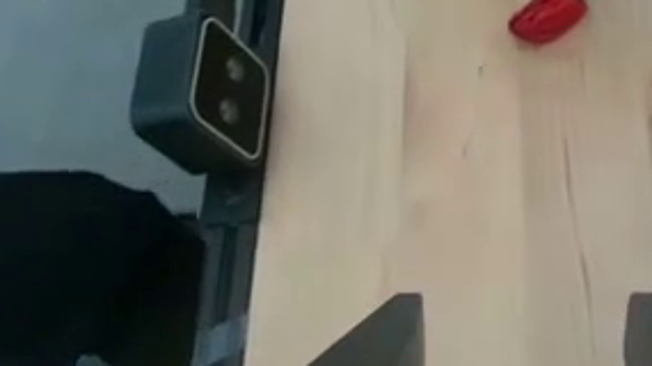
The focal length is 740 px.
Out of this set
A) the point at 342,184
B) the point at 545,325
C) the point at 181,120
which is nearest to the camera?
the point at 545,325

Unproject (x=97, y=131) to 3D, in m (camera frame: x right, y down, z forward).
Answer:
(-0.434, -0.100, 1.558)

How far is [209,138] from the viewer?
27.2cm

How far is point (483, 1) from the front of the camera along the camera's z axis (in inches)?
11.66

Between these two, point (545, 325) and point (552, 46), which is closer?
point (545, 325)

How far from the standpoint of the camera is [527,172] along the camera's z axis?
0.853ft

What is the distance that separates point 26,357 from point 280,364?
0.46 m

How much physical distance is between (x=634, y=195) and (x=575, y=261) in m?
0.03

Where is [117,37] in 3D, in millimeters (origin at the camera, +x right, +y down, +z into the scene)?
(-416, -300, 1636)

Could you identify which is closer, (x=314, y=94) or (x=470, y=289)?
(x=470, y=289)

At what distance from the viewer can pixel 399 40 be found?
12.01 inches

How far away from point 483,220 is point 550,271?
0.100 feet

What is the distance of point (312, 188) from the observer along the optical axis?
293 millimetres

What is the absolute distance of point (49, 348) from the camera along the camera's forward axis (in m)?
0.66

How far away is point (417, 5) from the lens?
0.31 meters

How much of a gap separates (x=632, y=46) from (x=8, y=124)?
1586 millimetres

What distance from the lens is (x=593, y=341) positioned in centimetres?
22.8

